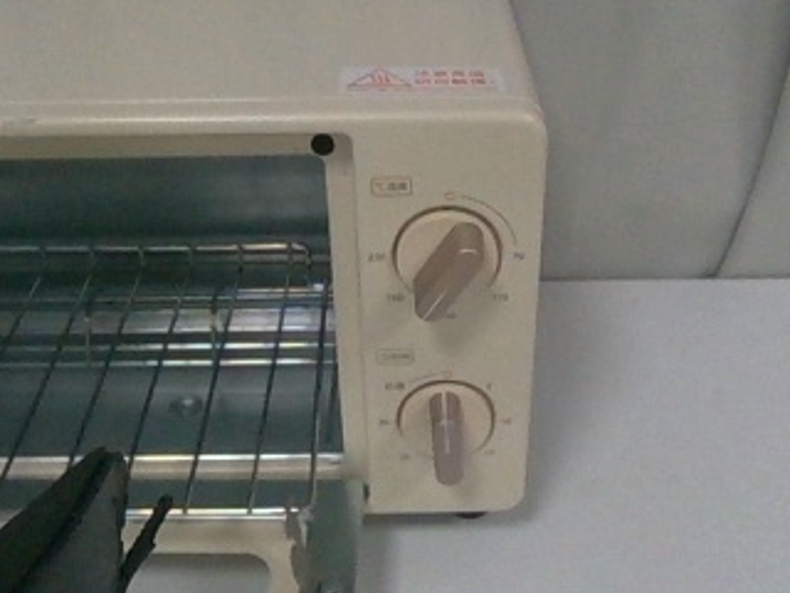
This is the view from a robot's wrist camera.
Before the grasp: does the knobs at pixel (453, 268) fit within a 0.02 meters grip aperture? (Y/N)
=> N
Need depth of the knobs at pixel (453, 268) from the camera. (in meters) Answer in a sentence.
=> The range from the camera to the knobs at pixel (453, 268) is 0.33 meters.
